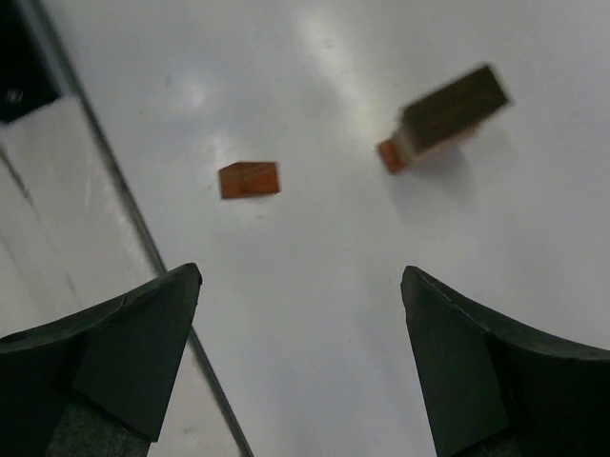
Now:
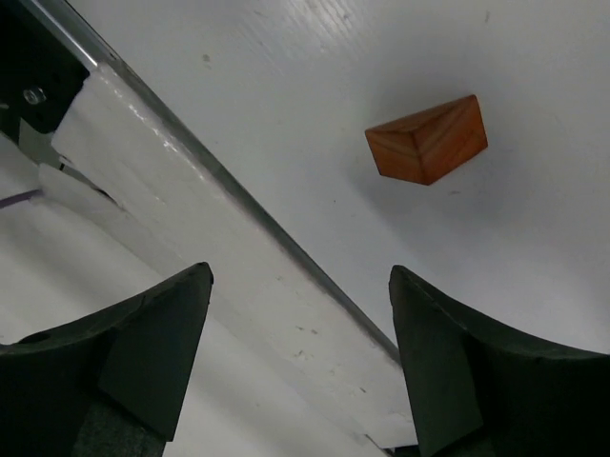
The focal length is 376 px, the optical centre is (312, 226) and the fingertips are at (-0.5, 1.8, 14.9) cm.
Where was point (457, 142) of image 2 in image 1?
[262, 179]
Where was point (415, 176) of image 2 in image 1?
[236, 187]
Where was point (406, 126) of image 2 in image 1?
[237, 163]
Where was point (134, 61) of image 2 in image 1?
[97, 100]
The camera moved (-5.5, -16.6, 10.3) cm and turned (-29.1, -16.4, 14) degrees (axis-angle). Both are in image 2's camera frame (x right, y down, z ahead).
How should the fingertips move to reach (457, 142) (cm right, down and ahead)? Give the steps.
Same point in image 1: (262, 179)
Lens distortion: small
Corrected for the turn = (262, 179) rotated by (29.1, 16.4, -14) degrees = (333, -45)
Shift in y = -45 - 142 = -187 px
Pixels from centre = -45 - 226 = -271 px
Depth = (focal length · move down - pixels from centre · move ahead) / shift = (376 · (-16.6) - (-271) · 10.3) / (-187) = (-6241.6 - (-2791.3)) / (-187) = -3450.3 / (-187) = 18.5 cm
Right of the camera = (x - centre x) · depth / focal length = (457 - 312) · 18.5 / 376 = 7.1 cm
Down from the camera = (y - centre y) · depth / focal length = (142 - 226) · 18.5 / 376 = -4.1 cm
Offset = (right, down, depth) - fingertips = (7.1, -4.1, 18.5) - (-0.5, 1.8, 14.9) = (7.6, -5.9, 3.6) cm
Would closing now pinch that exact spot? no
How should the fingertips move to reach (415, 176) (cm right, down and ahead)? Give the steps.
Same point in image 1: (236, 187)
Lens distortion: small
Corrected for the turn = (236, 187) rotated by (29.1, 16.4, -14) degrees = (307, -22)
Shift in y = -22 - 176 = -198 px
Pixels from centre = -22 - 226 = -248 px
Depth = (focal length · move down - pixels from centre · move ahead) / shift = (376 · (-16.6) - (-248) · 10.3) / (-198) = (-6241.6 - (-2554.4)) / (-198) = -3687.2 / (-198) = 18.6 cm
Right of the camera = (x - centre x) · depth / focal length = (415 - 312) · 18.6 / 376 = 5.1 cm
Down from the camera = (y - centre y) · depth / focal length = (176 - 226) · 18.6 / 376 = -2.5 cm
Offset = (right, down, depth) - fingertips = (5.1, -2.5, 18.6) - (-0.5, 1.8, 14.9) = (5.6, -4.3, 3.7) cm
Would closing now pinch that exact spot? no
